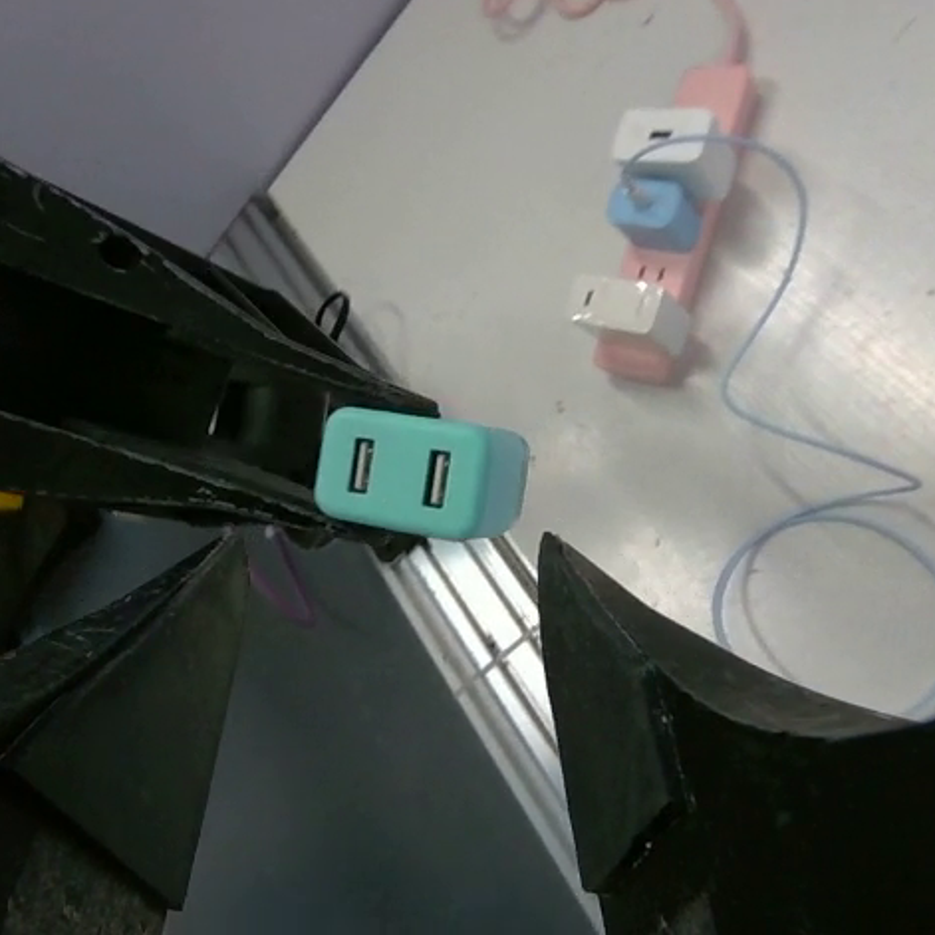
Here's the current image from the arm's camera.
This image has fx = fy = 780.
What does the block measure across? 0.026 meters
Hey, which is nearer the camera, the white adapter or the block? the block
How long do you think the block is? 0.051 meters
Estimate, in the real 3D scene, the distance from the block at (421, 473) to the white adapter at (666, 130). 0.353 meters
